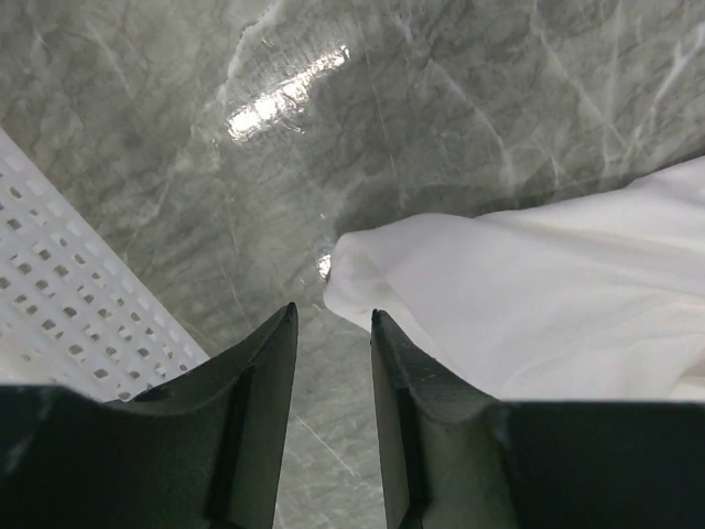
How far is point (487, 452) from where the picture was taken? Approx. 37 millimeters.
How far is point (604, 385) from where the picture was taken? Approx. 226 millimeters.
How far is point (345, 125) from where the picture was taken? Approx. 175 millimeters.
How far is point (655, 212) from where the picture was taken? Approx. 177 millimeters.
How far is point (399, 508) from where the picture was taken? Approx. 73 millimeters.
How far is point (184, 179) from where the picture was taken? Approx. 189 millimeters.
